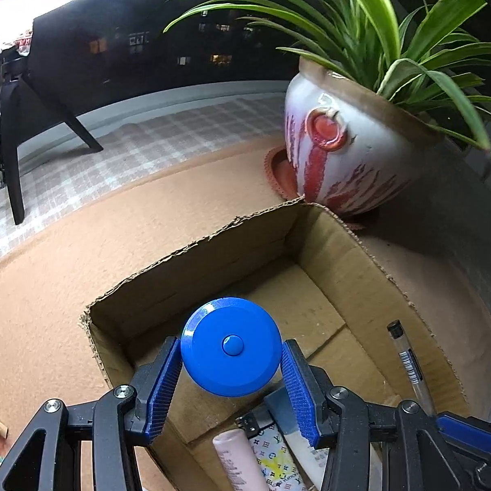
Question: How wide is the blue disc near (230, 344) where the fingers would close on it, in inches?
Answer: About 1.9 in across.

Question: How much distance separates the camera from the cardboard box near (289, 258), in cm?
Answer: Its depth is about 21.0 cm.

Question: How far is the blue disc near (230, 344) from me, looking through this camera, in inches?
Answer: Close to 4.5 in.

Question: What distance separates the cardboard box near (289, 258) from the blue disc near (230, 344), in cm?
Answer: Looks like 11.9 cm.

